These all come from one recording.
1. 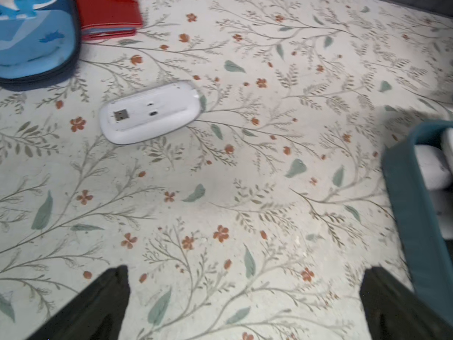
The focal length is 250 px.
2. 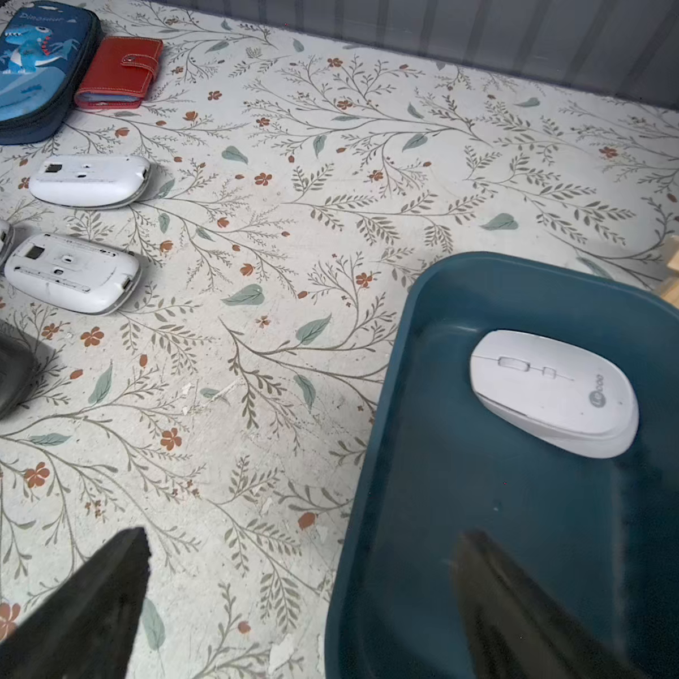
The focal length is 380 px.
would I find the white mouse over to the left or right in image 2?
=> Right
